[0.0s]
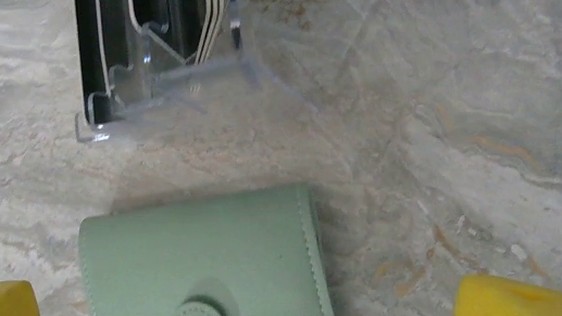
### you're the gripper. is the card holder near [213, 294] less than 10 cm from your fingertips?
Yes.

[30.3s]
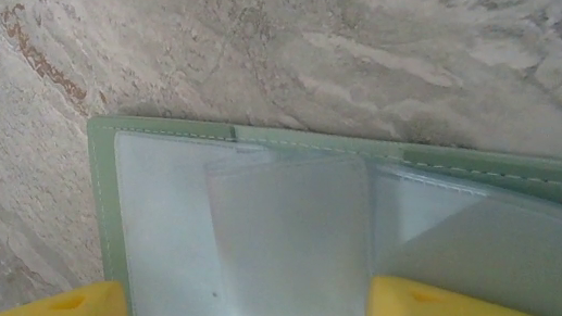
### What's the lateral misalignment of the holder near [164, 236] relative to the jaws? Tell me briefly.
2.6 cm left or so.

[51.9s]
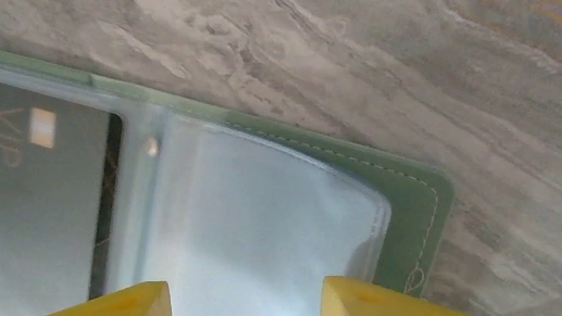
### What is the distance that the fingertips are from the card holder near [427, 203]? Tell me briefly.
It measures 4.9 cm.

